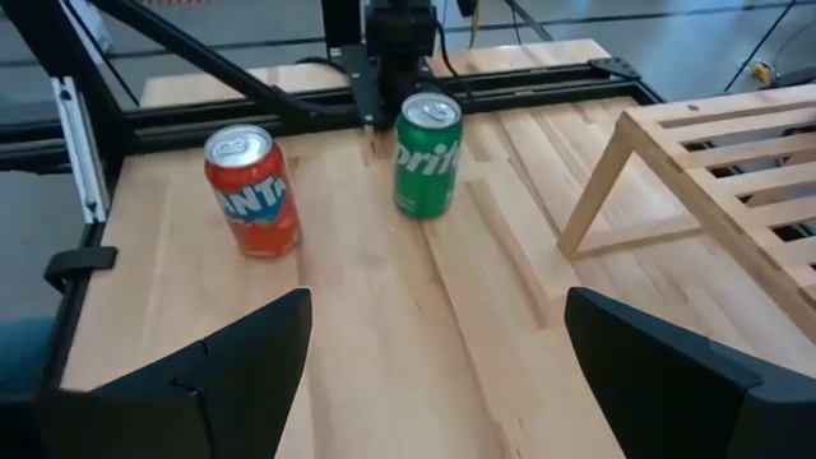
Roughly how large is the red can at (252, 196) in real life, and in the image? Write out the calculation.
Real size ≈ 12.7 cm
Edges: (234, 126), (268, 256)
Size in pixels = √((268 − 234)² + (256 − 126)²) = 134 px
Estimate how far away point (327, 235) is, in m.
0.443
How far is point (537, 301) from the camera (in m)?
0.397
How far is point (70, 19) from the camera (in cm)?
40.7
